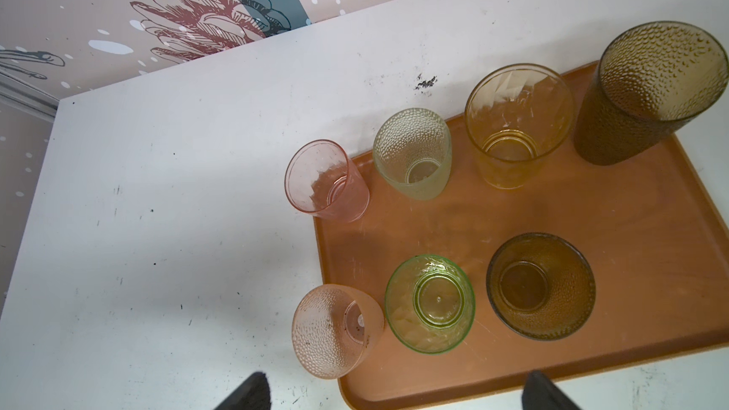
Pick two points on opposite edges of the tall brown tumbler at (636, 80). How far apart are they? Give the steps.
Real span ≈ 7.6 cm
Edges: (611, 42), (672, 132)
Span in the image = √((672 − 611)² + (132 − 42)²) = 109 px
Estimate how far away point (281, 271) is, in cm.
36.8
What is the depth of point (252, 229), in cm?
39.4
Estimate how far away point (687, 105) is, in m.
0.214
